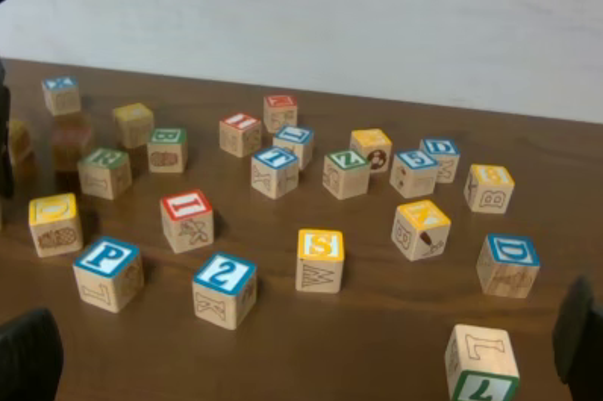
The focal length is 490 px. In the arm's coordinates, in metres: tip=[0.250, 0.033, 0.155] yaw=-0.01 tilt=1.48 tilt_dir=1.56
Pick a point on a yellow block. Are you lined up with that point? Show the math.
Yellow block: at (55, 208)
Going straight down, the gripper lands: below the picture
Gap right in the picture ≈ -0.171 m
Gap up in the picture ≈ 0.218 m
Picture right, in the arm's axes = (cos(yaw), sin(yaw)) = (cos(-0.01), sin(-0.01)) = (1.000, -0.010)
Picture up, in the arm's axes = (-sin(yaw), cos(yaw)) = (0.010, 1.000)
Move = gap right × picture right + gap up × picture up = -0.171 × (1.000, -0.010) + 0.218 × (0.010, 1.000) = (-0.169, 0.220) m
Target = tip + move = (0.250, 0.033) + (-0.169, 0.220) = (0.081, 0.253) m
Distance to move = √((-0.169)² + 0.220²) = 0.277 m
Lined up (within 0.02 m)? 0.277 ≥ 0.02, so no
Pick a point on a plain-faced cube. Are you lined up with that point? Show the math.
Plain-faced cube: at (479, 356)
Going straight down, the gripper lands: below the picture
Gap right in the picture ≈ 0.097 m
Gap up in the picture ≈ 0.113 m
Picture right, in the arm's axes = (cos(yaw), sin(yaw)) = (cos(-0.01), sin(-0.01)) = (1.000, -0.010)
Picture up, in the arm's axes = (-sin(yaw), cos(yaw)) = (0.010, 1.000)
Move = gap right × picture right + gap up × picture up = 0.097 × (1.000, -0.010) + 0.113 × (0.010, 1.000) = (0.098, 0.112) m
Target = tip + move = (0.250, 0.033) + (0.098, 0.112) = (0.348, 0.145) m
Distance to move = √(0.098² + 0.112²) = 0.149 m
Lined up (within 0.02 m)? 0.149 ≥ 0.02, so no
